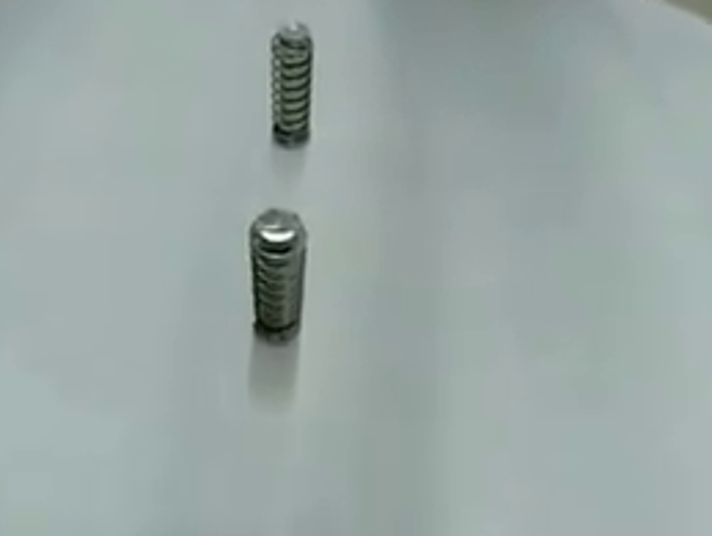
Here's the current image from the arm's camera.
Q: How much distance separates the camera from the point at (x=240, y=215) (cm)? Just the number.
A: 22.6
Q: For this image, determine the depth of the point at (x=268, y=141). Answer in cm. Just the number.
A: 25.1
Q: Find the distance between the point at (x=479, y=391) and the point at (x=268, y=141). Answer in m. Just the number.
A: 0.138
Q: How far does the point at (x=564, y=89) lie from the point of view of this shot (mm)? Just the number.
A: 308
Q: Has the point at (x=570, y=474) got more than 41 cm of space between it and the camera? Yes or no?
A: No
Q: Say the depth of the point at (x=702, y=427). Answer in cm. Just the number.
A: 20.3
